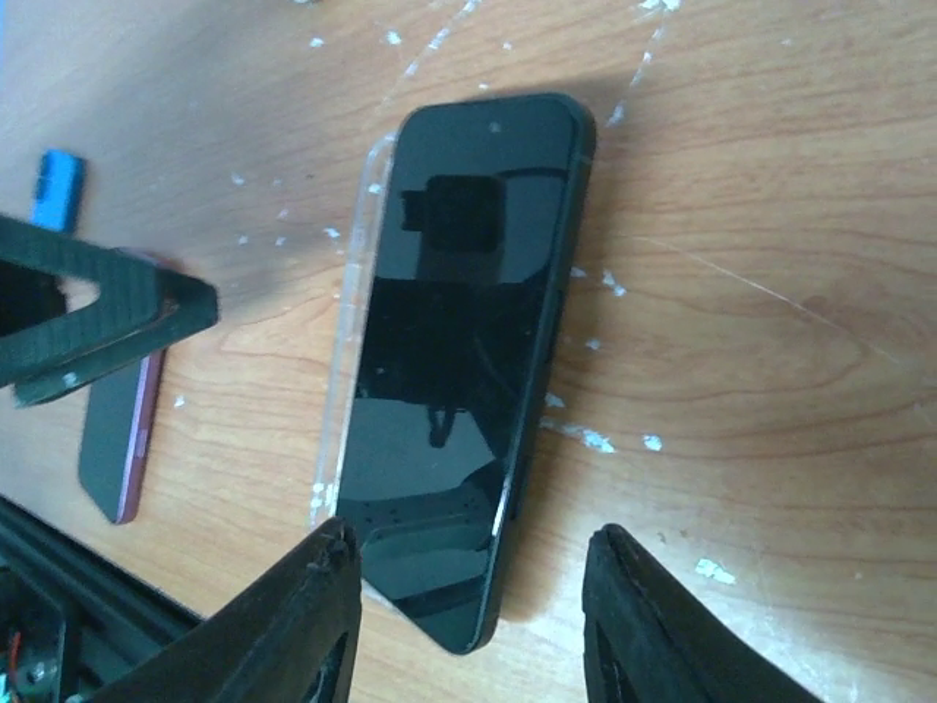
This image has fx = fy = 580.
How long is the phone at column 489, row 175 in reality, in cm? A rough figure will do. Answer: 14 centimeters
What's the depth to the phone at column 489, row 175, in cm? A rough figure will do. Answer: 15 centimeters
